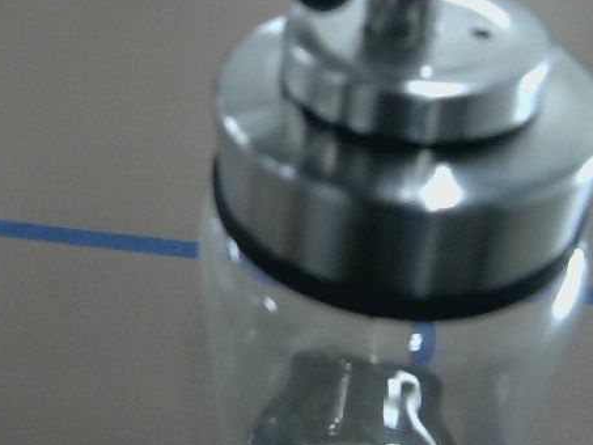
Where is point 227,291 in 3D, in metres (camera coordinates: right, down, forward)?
(-0.014, 0.014, 0.123)

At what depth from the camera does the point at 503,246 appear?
71 mm

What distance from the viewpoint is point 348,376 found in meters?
0.126

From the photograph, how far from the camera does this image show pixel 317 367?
123mm

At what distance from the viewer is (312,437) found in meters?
0.144

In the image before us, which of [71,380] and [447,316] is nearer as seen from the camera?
[447,316]

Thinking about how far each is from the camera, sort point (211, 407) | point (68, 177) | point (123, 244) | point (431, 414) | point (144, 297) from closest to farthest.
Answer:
1. point (431, 414)
2. point (211, 407)
3. point (144, 297)
4. point (123, 244)
5. point (68, 177)

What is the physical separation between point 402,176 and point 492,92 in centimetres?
1.4

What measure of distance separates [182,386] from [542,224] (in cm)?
18.7

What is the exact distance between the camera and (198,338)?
0.815 ft

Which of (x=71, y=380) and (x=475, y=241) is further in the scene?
(x=71, y=380)

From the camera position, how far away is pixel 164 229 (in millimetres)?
293

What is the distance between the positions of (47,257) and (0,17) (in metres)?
0.263

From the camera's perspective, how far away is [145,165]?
327mm

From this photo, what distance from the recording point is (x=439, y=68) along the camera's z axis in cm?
6.9

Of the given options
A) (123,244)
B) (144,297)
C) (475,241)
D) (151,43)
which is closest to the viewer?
(475,241)

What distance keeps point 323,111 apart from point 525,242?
0.094 feet

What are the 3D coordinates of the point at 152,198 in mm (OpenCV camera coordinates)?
(-73, -12, 309)

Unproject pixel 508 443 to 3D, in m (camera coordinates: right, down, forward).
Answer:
(0.076, 0.079, 0.220)

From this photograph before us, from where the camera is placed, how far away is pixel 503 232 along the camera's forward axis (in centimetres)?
6.9

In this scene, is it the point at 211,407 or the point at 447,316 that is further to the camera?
the point at 211,407

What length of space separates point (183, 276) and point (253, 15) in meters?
0.268

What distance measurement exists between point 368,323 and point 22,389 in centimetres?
17.0
